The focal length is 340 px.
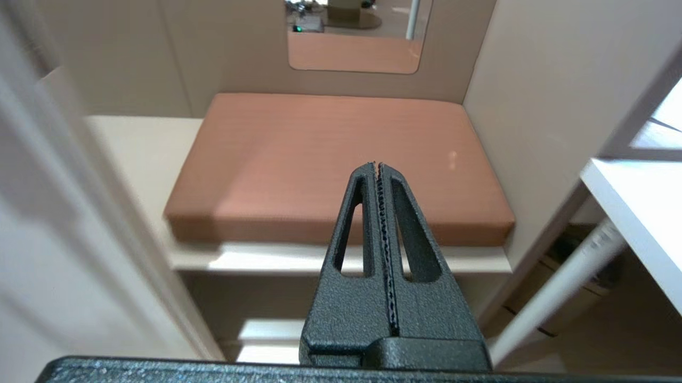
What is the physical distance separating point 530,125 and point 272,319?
806 millimetres

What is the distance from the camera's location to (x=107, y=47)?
2.813 feet

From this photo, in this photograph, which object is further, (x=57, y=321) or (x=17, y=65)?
(x=57, y=321)

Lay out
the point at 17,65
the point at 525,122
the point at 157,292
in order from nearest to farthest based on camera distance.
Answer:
1. the point at 17,65
2. the point at 157,292
3. the point at 525,122

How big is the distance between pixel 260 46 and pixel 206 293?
707mm

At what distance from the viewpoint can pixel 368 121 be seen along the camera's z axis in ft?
2.892

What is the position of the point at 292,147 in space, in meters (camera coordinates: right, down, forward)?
(-0.115, -0.101, 0.789)

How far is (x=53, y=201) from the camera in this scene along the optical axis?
394 mm

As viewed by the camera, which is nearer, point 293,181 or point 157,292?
point 157,292

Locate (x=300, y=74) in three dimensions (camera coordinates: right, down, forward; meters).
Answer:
(-0.112, -0.313, 0.920)

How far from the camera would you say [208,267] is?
0.680 meters

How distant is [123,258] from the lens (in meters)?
0.478

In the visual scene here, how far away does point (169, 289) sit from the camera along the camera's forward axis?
1.874ft

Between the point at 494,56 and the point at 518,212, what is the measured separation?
379 mm

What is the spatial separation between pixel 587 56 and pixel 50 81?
67.1 cm

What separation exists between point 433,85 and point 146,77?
0.779 metres

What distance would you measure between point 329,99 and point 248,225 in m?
0.445

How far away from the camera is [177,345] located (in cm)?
69.6

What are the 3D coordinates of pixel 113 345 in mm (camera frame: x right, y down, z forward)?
(-456, 307, 680)

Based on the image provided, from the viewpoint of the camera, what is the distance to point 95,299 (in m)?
0.550

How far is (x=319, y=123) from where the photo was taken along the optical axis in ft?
2.821

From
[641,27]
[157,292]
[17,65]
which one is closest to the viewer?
[17,65]

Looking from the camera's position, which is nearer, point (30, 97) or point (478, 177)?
point (30, 97)
